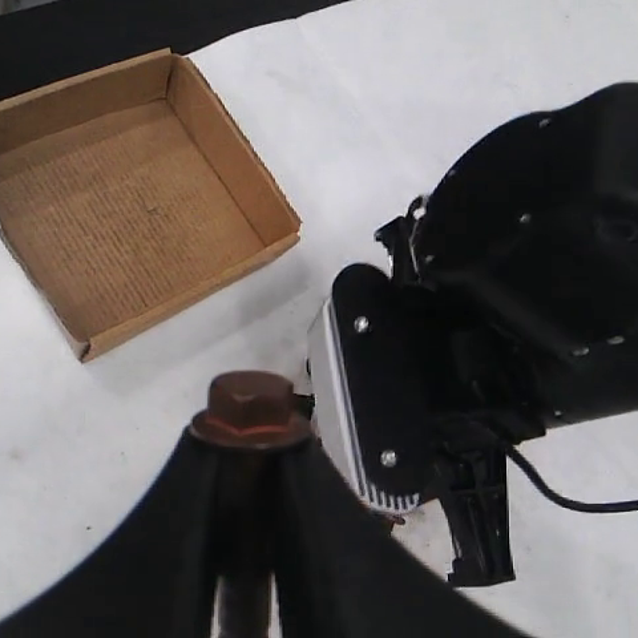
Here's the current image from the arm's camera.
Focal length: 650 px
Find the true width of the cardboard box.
16.5 cm

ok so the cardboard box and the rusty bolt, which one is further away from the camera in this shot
The cardboard box

